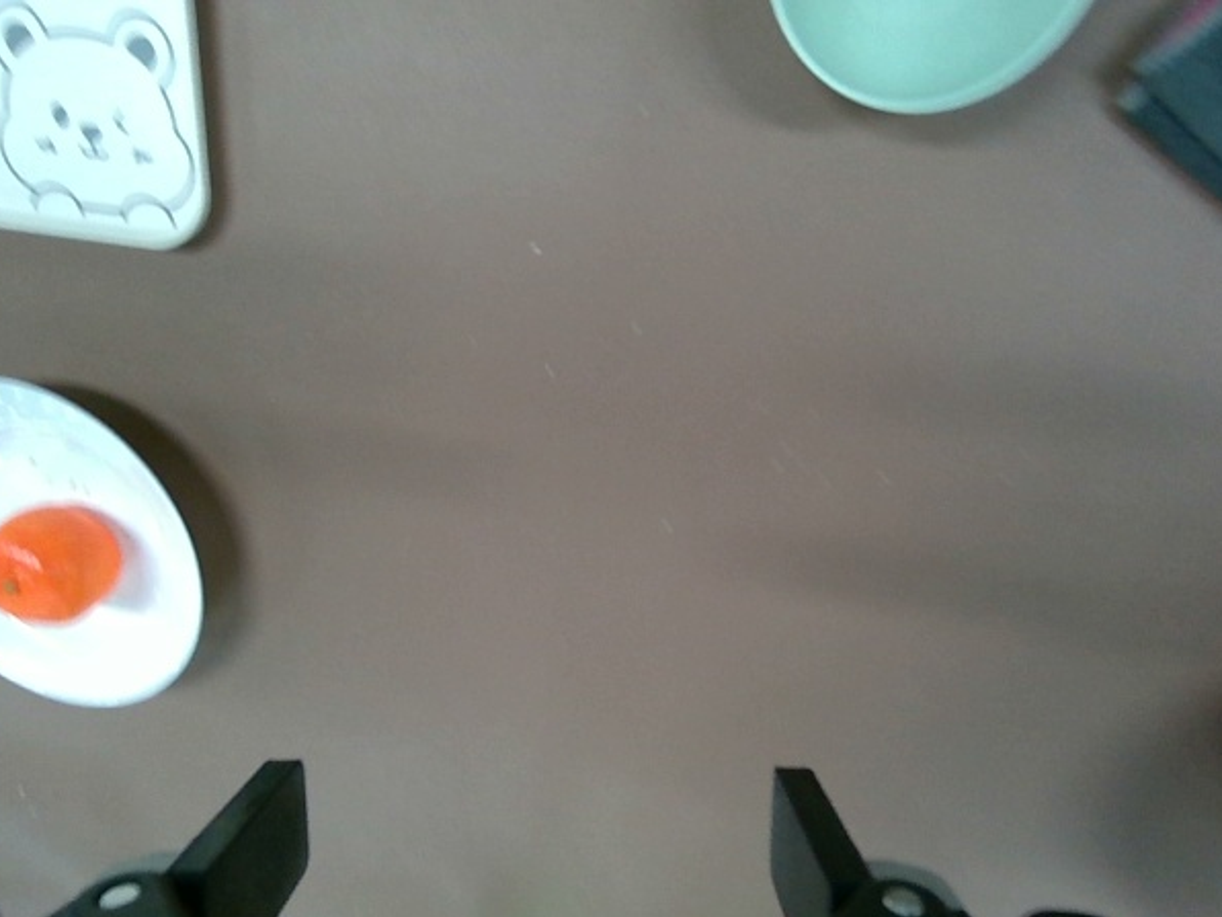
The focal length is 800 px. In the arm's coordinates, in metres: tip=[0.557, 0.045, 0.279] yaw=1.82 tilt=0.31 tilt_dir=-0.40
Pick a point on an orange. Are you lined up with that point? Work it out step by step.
Orange: at (52, 559)
Going straight down, the gripper lands at: (671, 422)
Gap right in the picture ~ -0.363 m
Gap up in the picture ~ -0.083 m
Picture right, in the arm's axes = (cos(yaw), sin(yaw)) = (cos(1.82), sin(1.82)) = (-0.247, 0.969)
Picture up, in the arm's axes = (-sin(yaw), cos(yaw)) = (-0.969, -0.247)
Move = gap right * picture right + gap up * picture up = -0.363 * (-0.247, 0.969) + (-0.083) * (-0.969, -0.247) = (0.170, -0.331) m
Goal = tip + move = (0.557, 0.045) + (0.170, -0.331) = (0.727, -0.286) m
Distance to move = sqrt(0.170**2 + (-0.331)**2) = 0.372 m
Lined up (within 0.02 m)? 0.372 >= 0.02, so no
